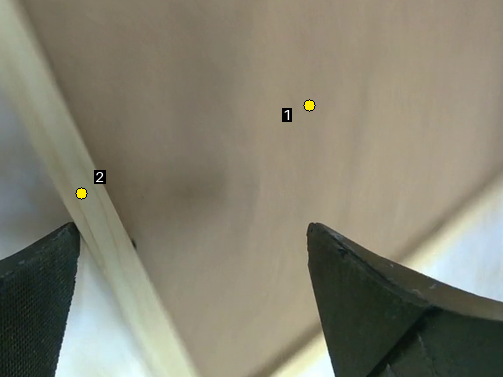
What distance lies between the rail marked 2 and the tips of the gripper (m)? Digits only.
0.048
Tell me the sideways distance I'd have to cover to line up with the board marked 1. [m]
0.059 right
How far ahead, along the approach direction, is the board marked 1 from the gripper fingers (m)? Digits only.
0.077
